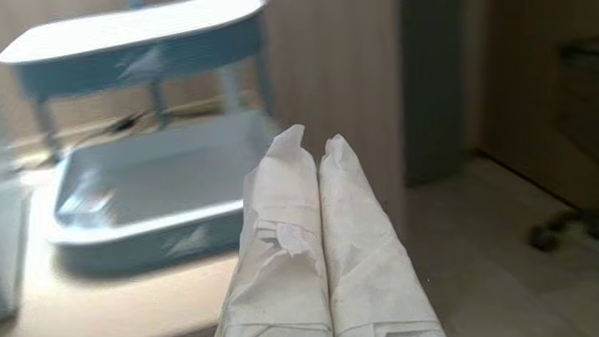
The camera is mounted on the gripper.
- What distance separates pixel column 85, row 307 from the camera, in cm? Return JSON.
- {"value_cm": 60.2}
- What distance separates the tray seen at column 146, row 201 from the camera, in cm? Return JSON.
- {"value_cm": 81.2}
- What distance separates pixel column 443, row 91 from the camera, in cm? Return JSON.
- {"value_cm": 238.5}
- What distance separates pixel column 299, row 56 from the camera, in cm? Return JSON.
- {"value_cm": 119.5}
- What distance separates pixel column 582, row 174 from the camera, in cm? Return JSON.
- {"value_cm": 215.7}
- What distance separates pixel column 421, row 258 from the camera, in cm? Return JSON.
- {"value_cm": 202.0}
